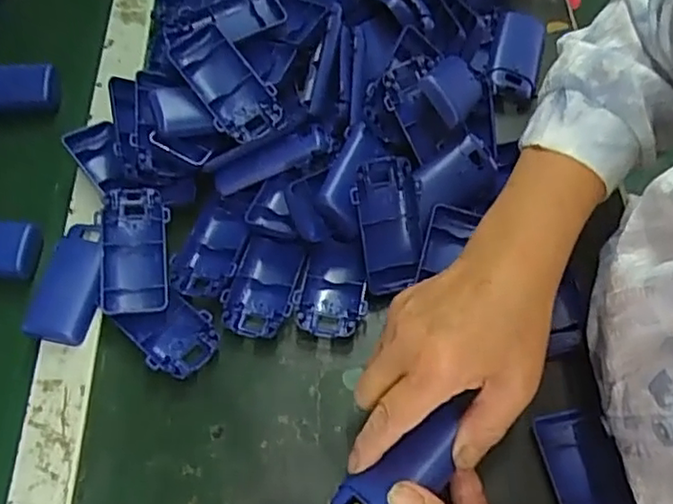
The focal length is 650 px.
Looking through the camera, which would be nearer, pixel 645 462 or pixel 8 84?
pixel 645 462

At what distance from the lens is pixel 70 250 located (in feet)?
1.549

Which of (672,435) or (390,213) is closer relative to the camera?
(672,435)

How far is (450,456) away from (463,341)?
0.072 m

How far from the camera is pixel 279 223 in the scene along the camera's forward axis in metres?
0.474

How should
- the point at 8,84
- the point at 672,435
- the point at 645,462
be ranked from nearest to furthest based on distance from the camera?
the point at 672,435 → the point at 645,462 → the point at 8,84

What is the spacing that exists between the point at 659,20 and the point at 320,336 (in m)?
0.281

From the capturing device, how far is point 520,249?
0.348 meters

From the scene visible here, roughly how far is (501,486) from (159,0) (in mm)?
475

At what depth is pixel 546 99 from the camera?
392mm

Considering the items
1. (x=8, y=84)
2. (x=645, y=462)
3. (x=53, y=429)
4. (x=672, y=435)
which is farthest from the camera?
(x=8, y=84)

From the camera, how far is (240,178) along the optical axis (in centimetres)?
48.2

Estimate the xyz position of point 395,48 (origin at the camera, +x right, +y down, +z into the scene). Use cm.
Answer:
(4.5, -15.5, 49.3)

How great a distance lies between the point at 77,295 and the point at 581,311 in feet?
1.156

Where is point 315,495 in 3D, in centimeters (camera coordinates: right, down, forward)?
(-1.3, 15.3, 40.8)

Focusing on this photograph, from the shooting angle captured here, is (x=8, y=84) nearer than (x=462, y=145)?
No

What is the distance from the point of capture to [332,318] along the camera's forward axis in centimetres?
45.4

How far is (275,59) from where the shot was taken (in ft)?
1.594

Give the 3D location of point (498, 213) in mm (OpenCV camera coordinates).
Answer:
(95, -22, 378)

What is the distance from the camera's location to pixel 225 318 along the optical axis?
44.7 cm

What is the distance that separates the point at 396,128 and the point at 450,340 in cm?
19.8

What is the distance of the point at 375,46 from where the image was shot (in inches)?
19.46

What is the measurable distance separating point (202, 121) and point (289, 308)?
0.149 metres
